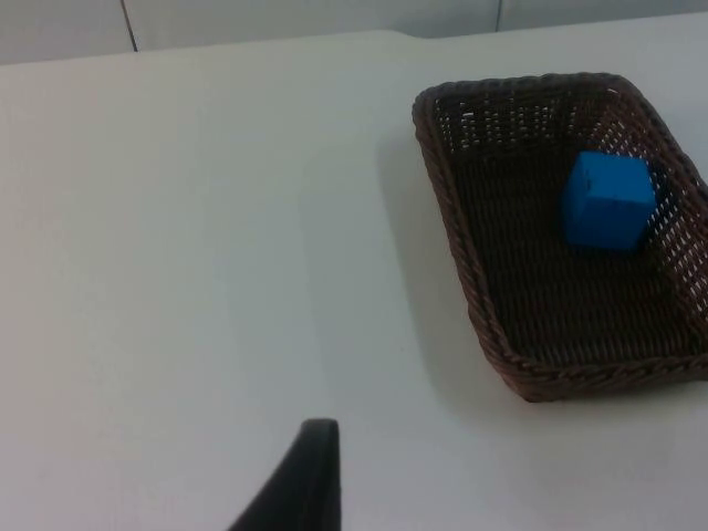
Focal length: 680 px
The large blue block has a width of 7 centimeters.
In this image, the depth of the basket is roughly 46 centimeters.
